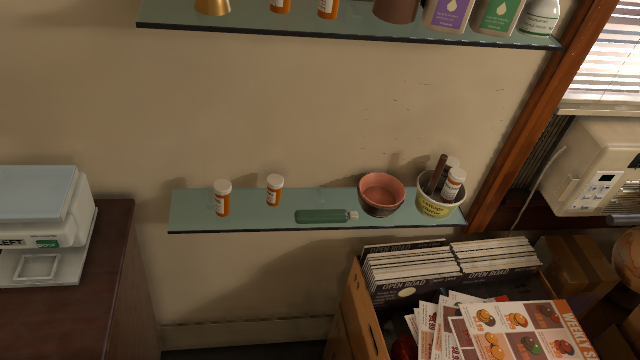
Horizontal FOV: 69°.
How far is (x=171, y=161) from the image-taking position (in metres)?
1.065

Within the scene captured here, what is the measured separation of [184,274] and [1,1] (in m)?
0.849

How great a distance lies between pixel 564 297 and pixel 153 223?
1.186 meters

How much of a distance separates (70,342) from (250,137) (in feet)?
1.743

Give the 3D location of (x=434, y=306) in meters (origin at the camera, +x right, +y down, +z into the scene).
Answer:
(0.288, 0.318, 1.166)

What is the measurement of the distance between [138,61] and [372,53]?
455 mm

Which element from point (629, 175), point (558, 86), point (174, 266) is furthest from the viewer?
point (174, 266)

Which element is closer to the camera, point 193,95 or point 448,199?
point 193,95

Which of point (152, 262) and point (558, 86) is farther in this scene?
point (152, 262)

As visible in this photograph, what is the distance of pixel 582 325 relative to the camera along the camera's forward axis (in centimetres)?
155.6

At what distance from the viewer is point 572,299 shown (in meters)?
1.383

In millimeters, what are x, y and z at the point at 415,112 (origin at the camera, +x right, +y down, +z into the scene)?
(218, -154, 1062)

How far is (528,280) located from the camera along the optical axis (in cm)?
128.6

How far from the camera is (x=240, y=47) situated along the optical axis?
0.889 meters

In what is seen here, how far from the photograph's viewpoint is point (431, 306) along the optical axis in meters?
1.165

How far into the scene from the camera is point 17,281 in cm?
89.7

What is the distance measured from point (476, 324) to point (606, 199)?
1.517 feet

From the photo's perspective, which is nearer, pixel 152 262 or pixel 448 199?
pixel 448 199

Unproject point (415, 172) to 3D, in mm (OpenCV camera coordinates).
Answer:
(248, -19, 1205)

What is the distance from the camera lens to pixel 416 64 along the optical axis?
971mm

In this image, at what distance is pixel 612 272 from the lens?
1355 mm

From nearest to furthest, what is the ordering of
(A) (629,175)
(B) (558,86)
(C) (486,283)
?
(B) (558,86)
(A) (629,175)
(C) (486,283)

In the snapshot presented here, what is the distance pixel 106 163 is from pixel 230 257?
0.461 meters
